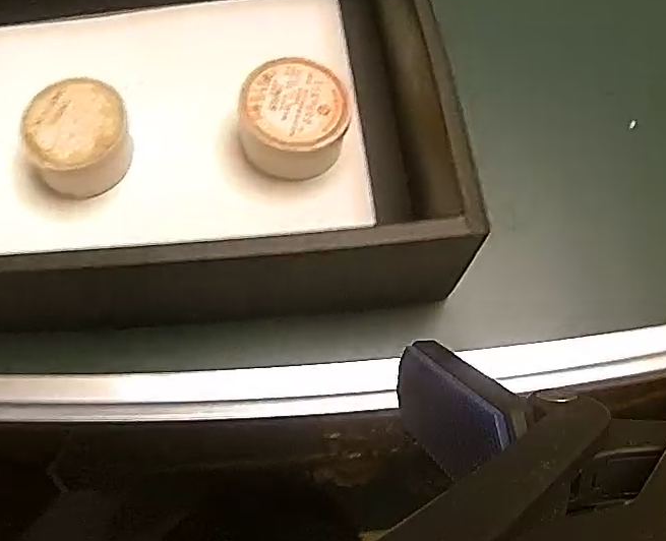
Looking at the spot at (566, 266) and the spot at (1, 288), the camera sits closer to the spot at (1, 288).
From the lens, the spot at (60, 137) is about 10 inches away.
From the spot at (1, 288) to the spot at (60, 137) it is 3 inches.
Relative to the camera, the spot at (174, 160) sits at a depth of 11 inches.
A string stretched from the spot at (215, 378) to the spot at (135, 395) would measure 1 inch.
In camera coordinates, the spot at (135, 395) has a depth of 10 inches.
Along the camera's viewing axis, the spot at (293, 314) is 10 inches out.
The z-distance from the camera to the spot at (215, 378) is 10 inches.
